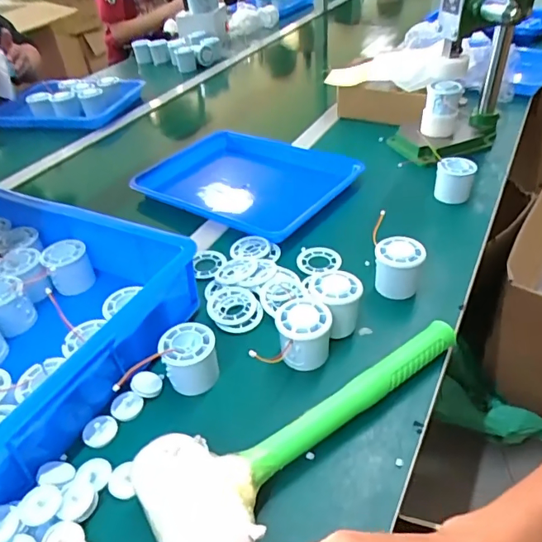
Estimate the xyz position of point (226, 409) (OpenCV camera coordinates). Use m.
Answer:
(-0.045, 0.141, 0.479)

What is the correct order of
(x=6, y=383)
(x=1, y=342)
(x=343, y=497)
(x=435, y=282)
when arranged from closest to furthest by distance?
(x=343, y=497)
(x=6, y=383)
(x=1, y=342)
(x=435, y=282)

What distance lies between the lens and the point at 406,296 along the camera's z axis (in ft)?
1.893

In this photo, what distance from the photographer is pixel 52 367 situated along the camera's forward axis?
44.6 cm

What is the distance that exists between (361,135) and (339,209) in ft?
0.789

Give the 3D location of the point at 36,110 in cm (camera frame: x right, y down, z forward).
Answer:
(-51.9, -35.6, 104.3)

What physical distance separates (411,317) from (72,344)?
0.375 meters

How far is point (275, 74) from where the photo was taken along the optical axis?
1802 millimetres

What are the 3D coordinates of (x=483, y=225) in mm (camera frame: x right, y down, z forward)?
(313, -67, 692)

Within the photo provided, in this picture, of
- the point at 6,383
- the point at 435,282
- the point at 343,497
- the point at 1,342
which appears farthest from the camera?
the point at 435,282

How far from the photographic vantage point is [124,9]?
1718 mm

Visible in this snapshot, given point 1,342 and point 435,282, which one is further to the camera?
point 435,282

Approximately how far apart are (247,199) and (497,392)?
83.0 cm

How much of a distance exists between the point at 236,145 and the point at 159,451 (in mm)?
657

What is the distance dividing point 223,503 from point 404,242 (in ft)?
1.173

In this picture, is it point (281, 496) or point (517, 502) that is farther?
point (281, 496)

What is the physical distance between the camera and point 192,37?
1.358m

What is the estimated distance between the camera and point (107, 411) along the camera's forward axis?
462 millimetres

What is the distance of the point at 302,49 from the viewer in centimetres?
177.7

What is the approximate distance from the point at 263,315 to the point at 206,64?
991mm

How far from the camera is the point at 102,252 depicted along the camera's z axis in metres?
0.612

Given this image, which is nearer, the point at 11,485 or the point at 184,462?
the point at 184,462

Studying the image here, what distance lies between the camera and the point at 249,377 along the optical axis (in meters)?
0.509
